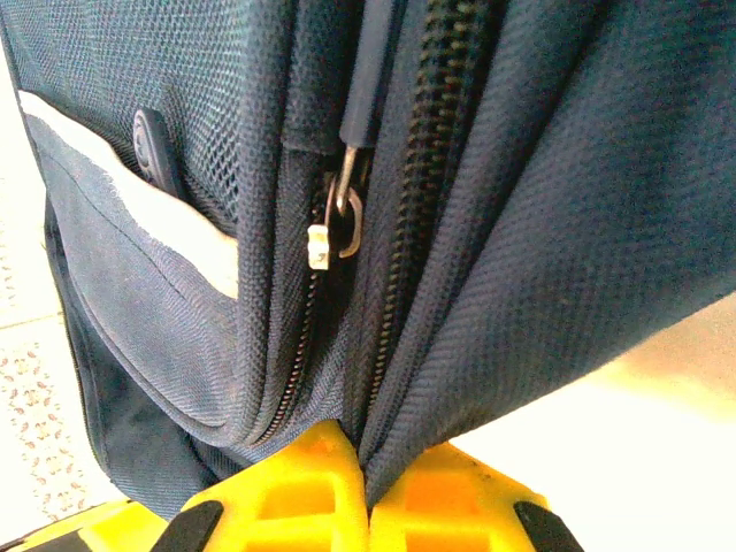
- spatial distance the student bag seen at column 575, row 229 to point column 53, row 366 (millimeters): 944
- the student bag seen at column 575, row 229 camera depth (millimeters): 55
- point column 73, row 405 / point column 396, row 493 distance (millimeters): 890
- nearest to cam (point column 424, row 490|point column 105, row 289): point column 424, row 490
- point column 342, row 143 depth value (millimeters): 70
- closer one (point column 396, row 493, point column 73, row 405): point column 396, row 493
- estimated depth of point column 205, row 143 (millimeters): 91
